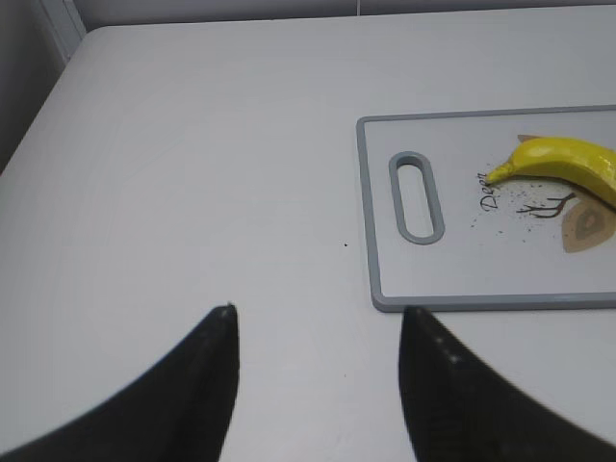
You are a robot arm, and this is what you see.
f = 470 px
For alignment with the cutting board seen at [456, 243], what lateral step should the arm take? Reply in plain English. Around 11.9cm to the right.
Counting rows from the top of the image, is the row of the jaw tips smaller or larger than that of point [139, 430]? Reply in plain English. The row number is smaller for the jaw tips.
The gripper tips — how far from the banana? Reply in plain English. approx 37.7cm
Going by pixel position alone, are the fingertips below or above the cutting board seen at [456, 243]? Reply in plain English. In the frame, the fingertips are below the cutting board seen at [456, 243].
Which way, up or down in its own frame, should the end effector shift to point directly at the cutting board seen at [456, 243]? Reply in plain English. Go down.
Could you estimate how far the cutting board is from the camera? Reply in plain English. 39.8cm, roughly.
